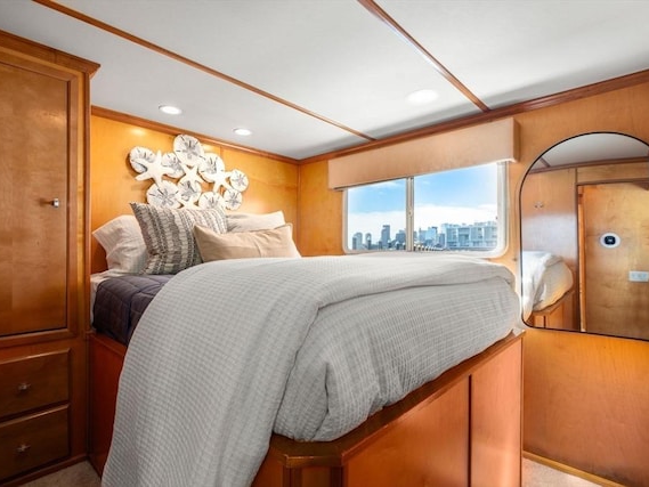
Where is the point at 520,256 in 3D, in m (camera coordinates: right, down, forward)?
(1.24, 0.08, 2.16)

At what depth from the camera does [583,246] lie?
1.91 m

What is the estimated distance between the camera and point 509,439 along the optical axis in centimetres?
147

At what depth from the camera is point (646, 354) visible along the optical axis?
1724 millimetres

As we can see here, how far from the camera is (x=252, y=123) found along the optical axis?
8.54 feet

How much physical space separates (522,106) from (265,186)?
2.21 m

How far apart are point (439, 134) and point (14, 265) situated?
8.46ft

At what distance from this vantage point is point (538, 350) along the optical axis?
206 cm

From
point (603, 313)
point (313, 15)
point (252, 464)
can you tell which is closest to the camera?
point (252, 464)

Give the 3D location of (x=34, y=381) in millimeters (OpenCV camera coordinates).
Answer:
(-1334, 636, 1628)

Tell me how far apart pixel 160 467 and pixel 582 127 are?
247 cm

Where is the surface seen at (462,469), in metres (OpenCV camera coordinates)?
(0.45, 0.73, 1.11)

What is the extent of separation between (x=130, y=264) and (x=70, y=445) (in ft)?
3.06

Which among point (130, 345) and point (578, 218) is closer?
point (130, 345)

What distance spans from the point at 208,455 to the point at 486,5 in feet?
5.56

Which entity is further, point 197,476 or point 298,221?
point 298,221

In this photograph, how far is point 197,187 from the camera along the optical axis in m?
2.80

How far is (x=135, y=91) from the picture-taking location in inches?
82.0

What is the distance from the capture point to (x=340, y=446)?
0.69 meters

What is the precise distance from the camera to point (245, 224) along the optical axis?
245 centimetres

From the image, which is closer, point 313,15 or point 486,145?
point 313,15

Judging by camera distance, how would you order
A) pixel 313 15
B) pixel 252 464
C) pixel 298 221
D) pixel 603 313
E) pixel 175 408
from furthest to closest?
1. pixel 298 221
2. pixel 603 313
3. pixel 313 15
4. pixel 175 408
5. pixel 252 464

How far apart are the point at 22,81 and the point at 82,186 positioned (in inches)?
19.7
